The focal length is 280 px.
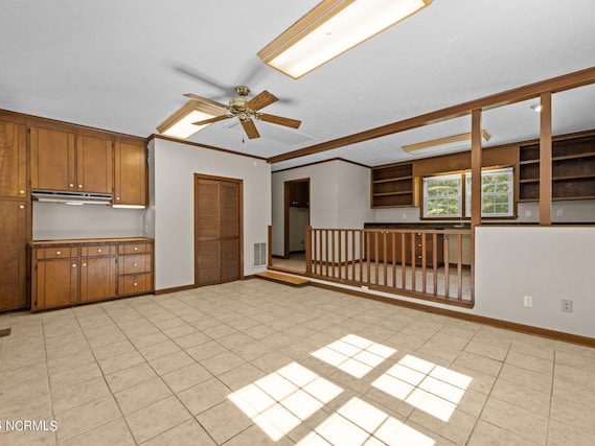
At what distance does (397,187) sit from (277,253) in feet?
12.9

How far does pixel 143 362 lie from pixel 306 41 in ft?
9.53

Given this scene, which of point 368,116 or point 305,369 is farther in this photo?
point 368,116

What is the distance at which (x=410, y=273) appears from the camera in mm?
6081

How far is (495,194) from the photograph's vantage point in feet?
19.6

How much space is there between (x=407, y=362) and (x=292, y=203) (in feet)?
23.4

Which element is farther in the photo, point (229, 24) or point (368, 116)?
point (368, 116)

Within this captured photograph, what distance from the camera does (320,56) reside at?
7.50 ft

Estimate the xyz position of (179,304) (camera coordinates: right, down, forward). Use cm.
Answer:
(-171, 118, 408)

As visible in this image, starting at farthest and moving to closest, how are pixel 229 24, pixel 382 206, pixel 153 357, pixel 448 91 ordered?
pixel 382 206
pixel 448 91
pixel 153 357
pixel 229 24

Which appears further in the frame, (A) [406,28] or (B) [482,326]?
(B) [482,326]

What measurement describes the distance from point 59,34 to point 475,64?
3.51 meters

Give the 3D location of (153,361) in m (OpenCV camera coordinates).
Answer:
(-1.23, 1.19, 2.40)

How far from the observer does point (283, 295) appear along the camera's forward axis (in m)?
4.56

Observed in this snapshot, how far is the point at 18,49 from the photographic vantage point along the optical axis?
234 cm

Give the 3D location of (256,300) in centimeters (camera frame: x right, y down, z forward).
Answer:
(-62, 117, 425)

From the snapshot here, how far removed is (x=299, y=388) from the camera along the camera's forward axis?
2009 mm

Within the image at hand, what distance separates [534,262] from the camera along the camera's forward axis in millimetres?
2978

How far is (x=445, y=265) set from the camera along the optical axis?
3551 millimetres

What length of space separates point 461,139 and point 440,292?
2.58 meters

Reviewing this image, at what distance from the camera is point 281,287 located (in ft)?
16.6

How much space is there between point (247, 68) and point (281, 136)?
2074 mm

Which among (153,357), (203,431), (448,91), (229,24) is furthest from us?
(448,91)
